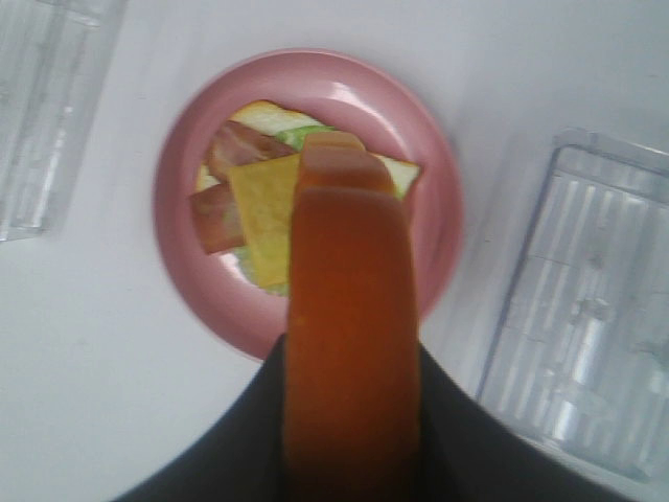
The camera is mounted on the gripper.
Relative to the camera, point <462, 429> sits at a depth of 0.077 meters.
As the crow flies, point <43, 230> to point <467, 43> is 0.333 meters.
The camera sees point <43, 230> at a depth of 0.393 meters.
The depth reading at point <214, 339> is 0.374 meters.
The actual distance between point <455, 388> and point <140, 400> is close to 0.345 meters.
